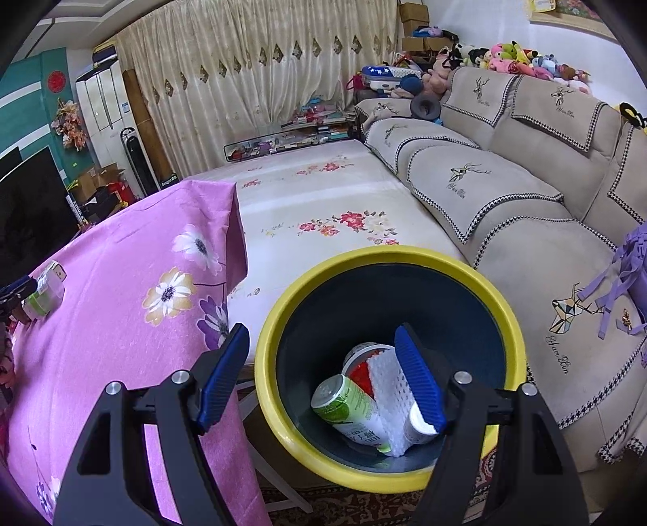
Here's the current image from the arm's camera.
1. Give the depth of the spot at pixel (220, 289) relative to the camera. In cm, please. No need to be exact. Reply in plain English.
The z-distance from the camera to the spot at pixel (220, 289) is 25 centimeters.
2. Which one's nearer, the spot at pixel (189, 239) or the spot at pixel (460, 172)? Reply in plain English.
Comparing the spot at pixel (189, 239) with the spot at pixel (460, 172), the nearer to the camera is the spot at pixel (189, 239).
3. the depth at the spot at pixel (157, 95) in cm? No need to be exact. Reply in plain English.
The spot at pixel (157, 95) sits 176 centimeters from the camera.
